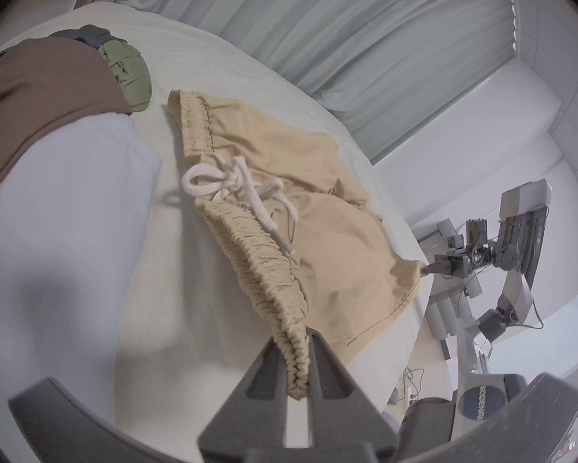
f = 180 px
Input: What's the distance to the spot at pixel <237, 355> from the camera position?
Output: Looking through the camera, the spot at pixel <237, 355> is about 4 inches away.
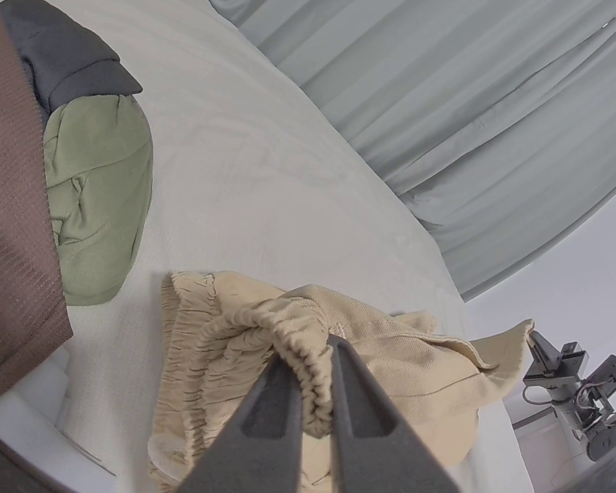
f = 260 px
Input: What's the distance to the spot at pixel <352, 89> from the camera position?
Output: Looking through the camera, the spot at pixel <352, 89> is about 37 inches away.
